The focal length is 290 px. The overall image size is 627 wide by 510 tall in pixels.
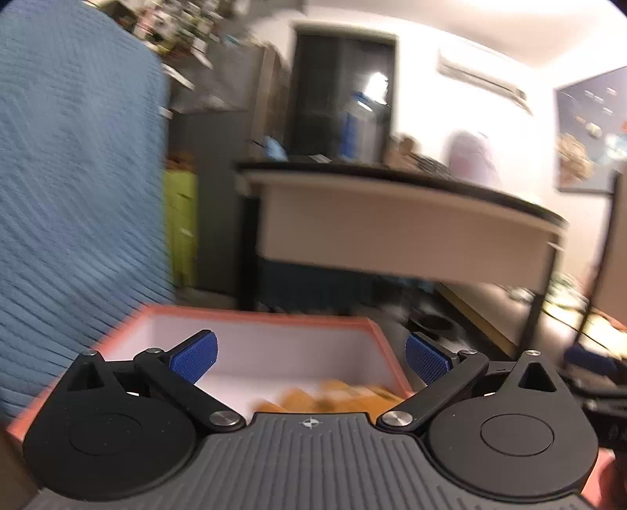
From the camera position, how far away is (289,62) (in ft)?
6.762

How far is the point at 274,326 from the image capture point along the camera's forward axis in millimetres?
394

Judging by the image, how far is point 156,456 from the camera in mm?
43

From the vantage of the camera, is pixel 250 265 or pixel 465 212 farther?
pixel 250 265

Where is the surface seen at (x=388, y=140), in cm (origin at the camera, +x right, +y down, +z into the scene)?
(64.0, -101.0, 221.1)

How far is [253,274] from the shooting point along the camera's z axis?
595 millimetres

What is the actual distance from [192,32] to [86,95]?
149.1cm

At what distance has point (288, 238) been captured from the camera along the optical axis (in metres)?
0.555

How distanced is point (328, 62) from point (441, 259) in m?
2.324

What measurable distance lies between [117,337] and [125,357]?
0.036 meters

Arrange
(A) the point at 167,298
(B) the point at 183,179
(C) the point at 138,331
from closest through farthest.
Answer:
(C) the point at 138,331 < (A) the point at 167,298 < (B) the point at 183,179

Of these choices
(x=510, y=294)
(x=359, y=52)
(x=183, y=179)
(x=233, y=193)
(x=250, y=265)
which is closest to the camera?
(x=250, y=265)

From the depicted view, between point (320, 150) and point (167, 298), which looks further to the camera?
point (320, 150)

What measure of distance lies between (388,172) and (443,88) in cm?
231.6

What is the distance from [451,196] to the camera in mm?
422

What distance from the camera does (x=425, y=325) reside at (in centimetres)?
109.3

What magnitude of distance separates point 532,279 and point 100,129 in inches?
33.32

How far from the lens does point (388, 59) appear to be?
206.5cm

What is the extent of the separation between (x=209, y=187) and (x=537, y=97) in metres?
3.071

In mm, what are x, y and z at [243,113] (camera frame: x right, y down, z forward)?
(-414, -919, 1614)

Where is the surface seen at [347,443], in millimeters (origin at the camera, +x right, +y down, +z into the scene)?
(8, 37, 52)

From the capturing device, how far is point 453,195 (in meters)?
0.421

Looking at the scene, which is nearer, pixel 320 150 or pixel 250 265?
pixel 250 265
